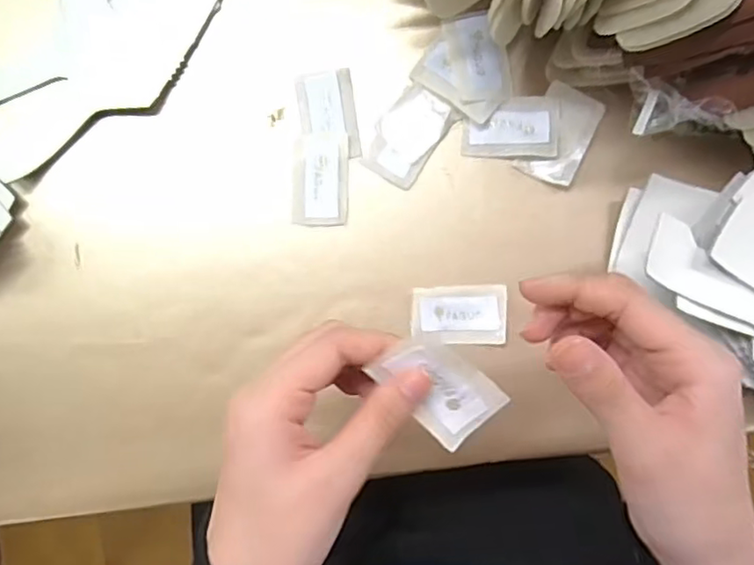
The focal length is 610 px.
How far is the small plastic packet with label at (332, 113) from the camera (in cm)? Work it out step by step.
Opposite edges: (336, 69), (349, 158)
Actual span: about 5.4 cm
Span in the image = sqrt((349 - 336)^2 + (158 - 69)^2) = 90 px
Depth = focal length * actual span / span in the image = 610 * 5.4 / 90 = 36.6 cm
